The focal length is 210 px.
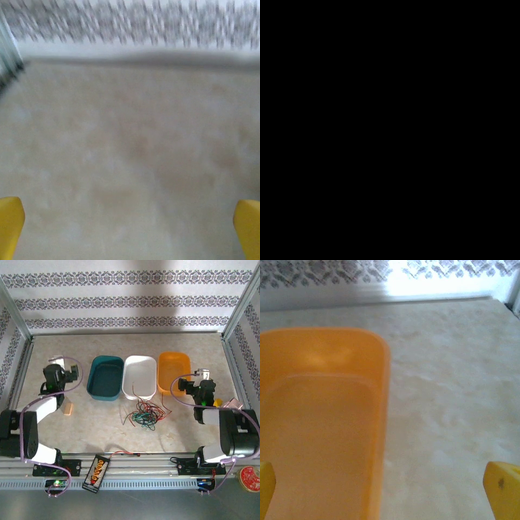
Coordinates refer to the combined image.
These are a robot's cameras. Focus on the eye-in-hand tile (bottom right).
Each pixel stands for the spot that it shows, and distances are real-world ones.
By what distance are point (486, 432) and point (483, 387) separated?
6.4cm

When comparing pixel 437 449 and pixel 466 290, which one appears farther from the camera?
pixel 466 290

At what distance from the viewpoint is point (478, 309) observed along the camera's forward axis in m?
0.401

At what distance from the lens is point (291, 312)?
40.2cm

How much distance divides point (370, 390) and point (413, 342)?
12.2cm

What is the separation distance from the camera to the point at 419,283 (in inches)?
16.57

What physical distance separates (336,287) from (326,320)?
8.4cm

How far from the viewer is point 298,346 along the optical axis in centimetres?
24.0

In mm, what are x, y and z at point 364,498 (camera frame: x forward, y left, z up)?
(165, 20, -86)

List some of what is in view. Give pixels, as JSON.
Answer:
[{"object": "orange plastic tray", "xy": [381, 368]}]

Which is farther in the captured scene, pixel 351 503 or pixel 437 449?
pixel 437 449

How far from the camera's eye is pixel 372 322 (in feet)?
1.212

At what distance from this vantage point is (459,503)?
168 millimetres

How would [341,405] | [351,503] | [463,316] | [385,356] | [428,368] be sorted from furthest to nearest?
[463,316]
[428,368]
[341,405]
[385,356]
[351,503]

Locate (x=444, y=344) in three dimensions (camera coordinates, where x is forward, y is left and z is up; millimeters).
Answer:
(321, -81, 67)

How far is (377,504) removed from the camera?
107 mm

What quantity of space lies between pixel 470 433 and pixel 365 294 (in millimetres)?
341

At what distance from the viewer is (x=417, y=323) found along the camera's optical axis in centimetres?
36.4
